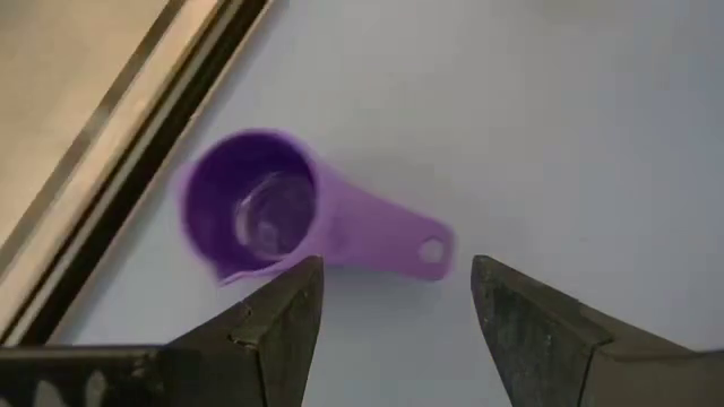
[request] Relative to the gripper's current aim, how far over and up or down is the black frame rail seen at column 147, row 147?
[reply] Move 15.4 cm left and 1.1 cm up.
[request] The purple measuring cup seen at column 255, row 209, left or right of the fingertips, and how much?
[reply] That's 7.3 cm left.
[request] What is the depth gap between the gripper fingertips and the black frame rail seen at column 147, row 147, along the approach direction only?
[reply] Approx. 14.1 cm.
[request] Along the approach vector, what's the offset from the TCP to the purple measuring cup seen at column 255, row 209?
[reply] 10.0 cm in the pointing direction.
